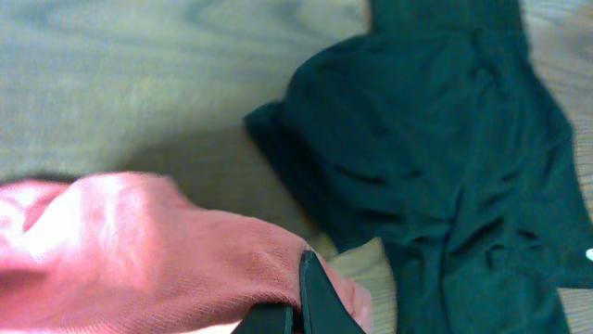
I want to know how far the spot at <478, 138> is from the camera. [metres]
around 0.316 m
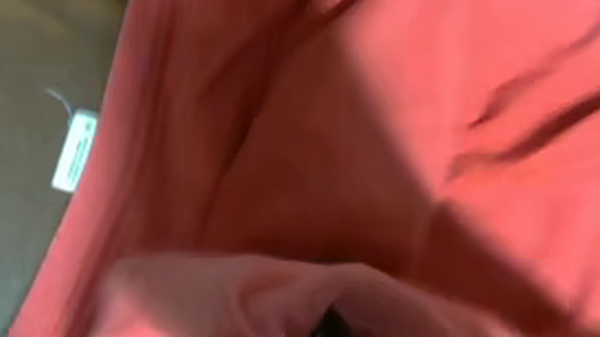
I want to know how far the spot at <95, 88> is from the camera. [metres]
around 0.306 m
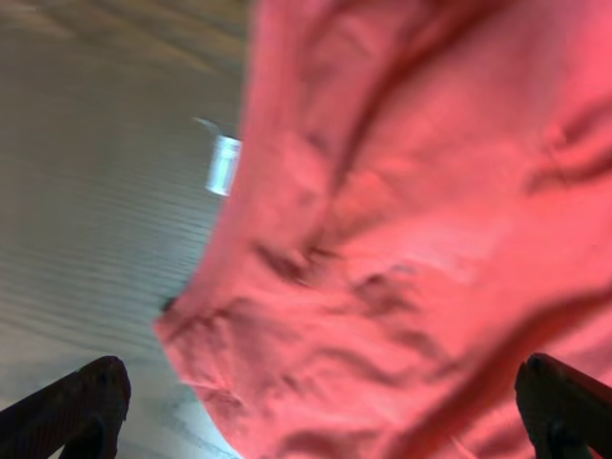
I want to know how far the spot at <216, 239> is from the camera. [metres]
around 0.247 m
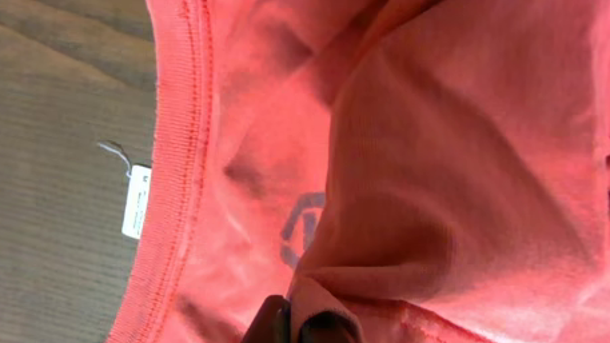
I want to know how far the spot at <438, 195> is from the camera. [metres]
around 0.142 m
